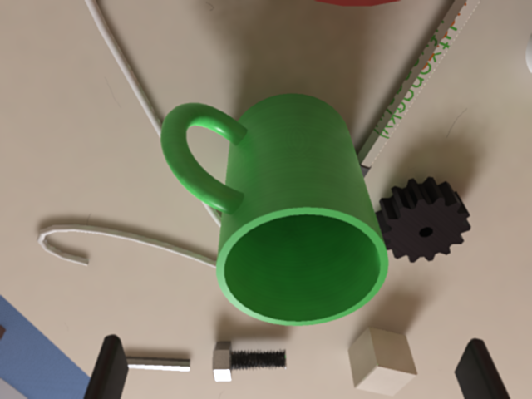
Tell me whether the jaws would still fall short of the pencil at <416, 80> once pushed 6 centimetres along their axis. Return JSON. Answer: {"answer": true}
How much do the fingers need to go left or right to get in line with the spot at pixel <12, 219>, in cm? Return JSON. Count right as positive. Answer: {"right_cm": -16.4}
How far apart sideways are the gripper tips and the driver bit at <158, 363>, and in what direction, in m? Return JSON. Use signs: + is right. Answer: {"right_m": -0.096}
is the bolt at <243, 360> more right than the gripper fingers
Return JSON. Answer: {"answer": false}
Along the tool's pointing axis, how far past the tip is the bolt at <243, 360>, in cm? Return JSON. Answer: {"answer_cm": 12.3}
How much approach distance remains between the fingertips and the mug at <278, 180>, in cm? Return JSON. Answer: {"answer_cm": 5.8}
